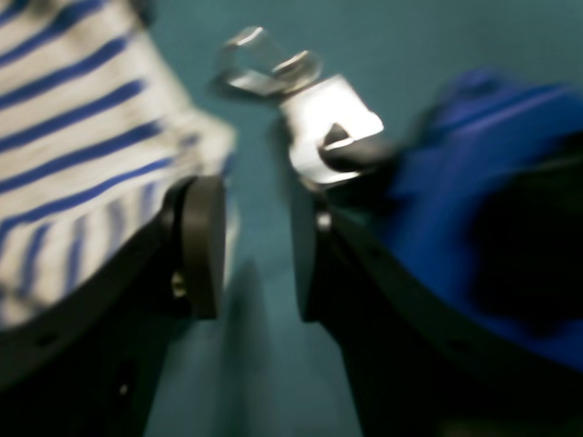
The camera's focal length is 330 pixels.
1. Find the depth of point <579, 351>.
Depth: 0.142 m.
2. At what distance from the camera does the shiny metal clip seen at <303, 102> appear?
Its depth is about 0.143 m.
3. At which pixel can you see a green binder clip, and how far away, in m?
No green binder clip in view, so I can't say.
